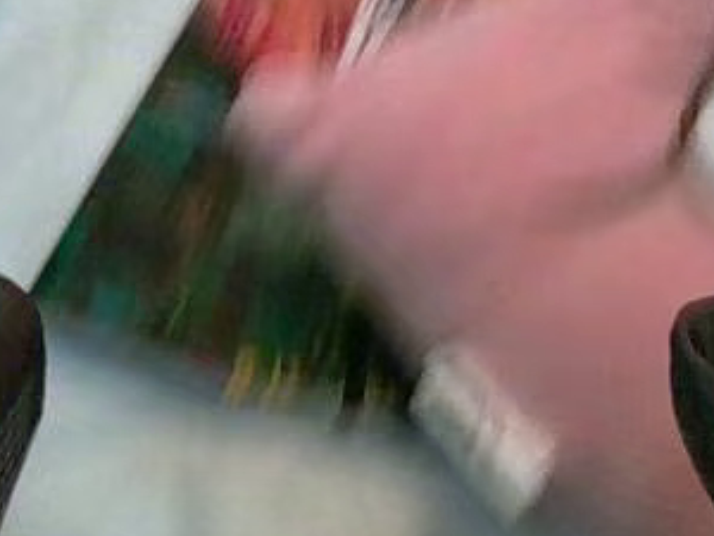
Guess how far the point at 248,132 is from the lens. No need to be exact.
0.21 metres
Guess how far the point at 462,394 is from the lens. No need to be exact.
0.19 metres
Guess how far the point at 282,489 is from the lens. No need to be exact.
0.26 metres
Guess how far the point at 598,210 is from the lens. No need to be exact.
0.18 metres
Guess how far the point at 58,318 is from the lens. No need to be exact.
0.26 metres
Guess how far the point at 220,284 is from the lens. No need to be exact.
0.27 metres
